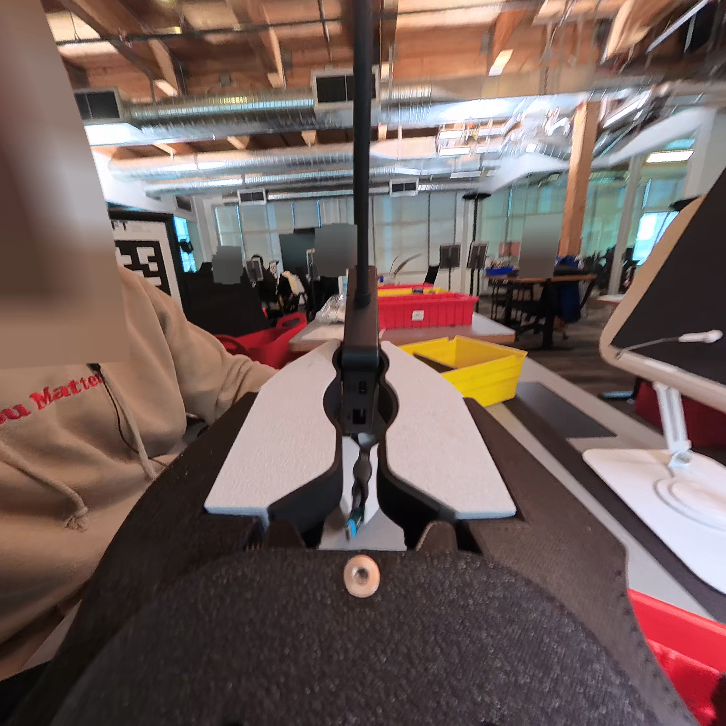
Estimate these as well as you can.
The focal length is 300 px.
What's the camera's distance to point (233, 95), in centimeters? 316.7 centimeters
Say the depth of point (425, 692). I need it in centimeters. 3.9 centimeters
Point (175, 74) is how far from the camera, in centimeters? 347.0 centimeters
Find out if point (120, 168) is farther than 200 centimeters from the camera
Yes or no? yes
